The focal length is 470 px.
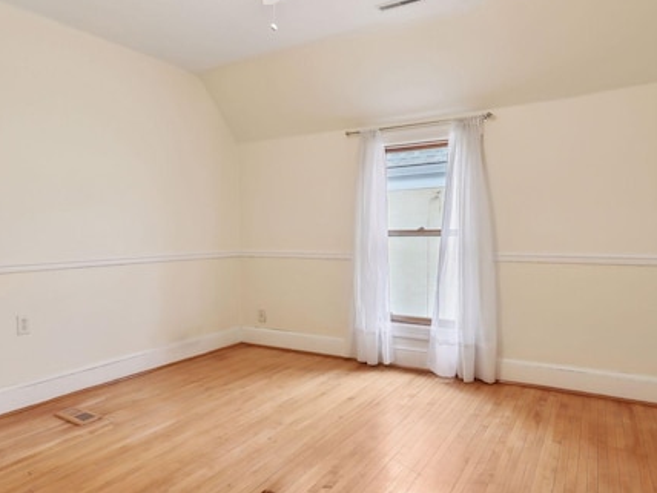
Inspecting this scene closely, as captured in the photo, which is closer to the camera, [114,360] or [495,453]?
[495,453]

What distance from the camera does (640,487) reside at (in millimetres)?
2195

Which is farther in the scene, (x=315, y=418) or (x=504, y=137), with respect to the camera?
(x=504, y=137)

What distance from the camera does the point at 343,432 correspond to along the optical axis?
276 centimetres

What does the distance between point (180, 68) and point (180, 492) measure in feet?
11.1

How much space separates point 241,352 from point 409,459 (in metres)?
2.39

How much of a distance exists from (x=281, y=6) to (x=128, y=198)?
6.13 ft

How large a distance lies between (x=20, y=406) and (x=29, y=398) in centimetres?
7

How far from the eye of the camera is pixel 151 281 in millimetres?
3891

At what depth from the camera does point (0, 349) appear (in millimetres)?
2893

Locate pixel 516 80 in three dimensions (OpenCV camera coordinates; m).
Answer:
(1.31, -1.17, 3.38)

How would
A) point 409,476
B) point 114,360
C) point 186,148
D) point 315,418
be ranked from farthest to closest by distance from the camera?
point 186,148, point 114,360, point 315,418, point 409,476

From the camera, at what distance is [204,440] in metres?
2.62

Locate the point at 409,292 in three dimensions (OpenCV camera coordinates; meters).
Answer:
(0.70, 0.40, 4.22)

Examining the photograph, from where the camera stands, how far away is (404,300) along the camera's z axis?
4.23 meters

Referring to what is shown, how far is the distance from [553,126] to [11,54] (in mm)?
3671

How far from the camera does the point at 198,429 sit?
2.76 m

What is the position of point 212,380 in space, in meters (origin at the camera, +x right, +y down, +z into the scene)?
(-0.90, 1.03, 3.65)

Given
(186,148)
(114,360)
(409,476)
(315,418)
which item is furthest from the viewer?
(186,148)

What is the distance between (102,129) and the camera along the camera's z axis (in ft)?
11.4

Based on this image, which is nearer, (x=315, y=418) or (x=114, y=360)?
(x=315, y=418)

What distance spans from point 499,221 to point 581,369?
3.78 feet

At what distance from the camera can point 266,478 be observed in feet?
7.34
